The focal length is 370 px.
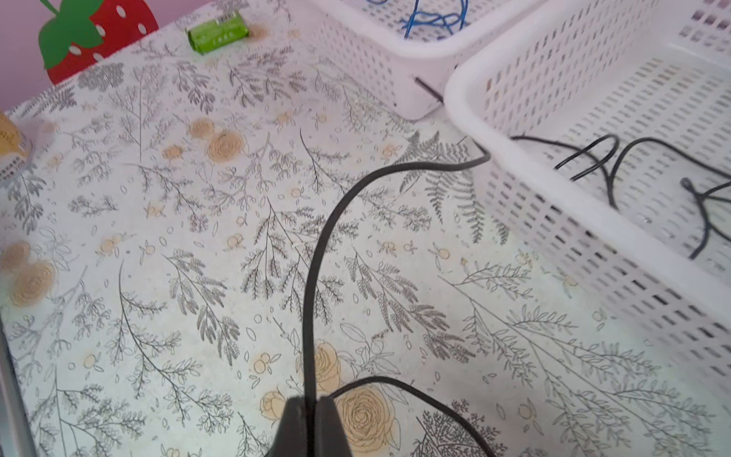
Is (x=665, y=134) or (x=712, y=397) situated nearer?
(x=712, y=397)

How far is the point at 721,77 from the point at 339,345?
0.422 meters

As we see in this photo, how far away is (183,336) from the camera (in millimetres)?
264

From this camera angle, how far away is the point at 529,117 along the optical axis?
0.329 m

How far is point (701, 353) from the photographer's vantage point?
0.753 ft

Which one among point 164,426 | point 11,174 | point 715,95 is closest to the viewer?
point 164,426

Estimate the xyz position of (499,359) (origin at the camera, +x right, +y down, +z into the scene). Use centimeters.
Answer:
(8.6, 8.0, 26.5)

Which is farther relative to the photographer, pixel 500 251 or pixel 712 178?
pixel 712 178

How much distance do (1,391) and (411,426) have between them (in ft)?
0.957

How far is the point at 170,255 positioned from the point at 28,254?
0.136 m

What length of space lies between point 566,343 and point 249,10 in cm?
49.9

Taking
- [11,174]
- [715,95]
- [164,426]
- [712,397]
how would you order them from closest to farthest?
[164,426], [712,397], [11,174], [715,95]

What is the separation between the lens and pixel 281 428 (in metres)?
0.081

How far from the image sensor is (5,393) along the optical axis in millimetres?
239

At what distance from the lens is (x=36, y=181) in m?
0.333

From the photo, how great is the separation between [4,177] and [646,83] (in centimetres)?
63.7

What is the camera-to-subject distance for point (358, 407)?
0.247 meters

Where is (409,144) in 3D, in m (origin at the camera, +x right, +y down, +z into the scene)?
(0.039, -0.075, 0.357)

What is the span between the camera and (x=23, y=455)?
224 millimetres

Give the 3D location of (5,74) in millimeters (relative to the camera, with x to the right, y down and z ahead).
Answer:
(-467, -188, 408)

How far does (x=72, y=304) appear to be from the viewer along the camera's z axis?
0.896ft

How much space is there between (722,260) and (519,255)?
0.129 m

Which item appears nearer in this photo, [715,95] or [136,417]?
[136,417]
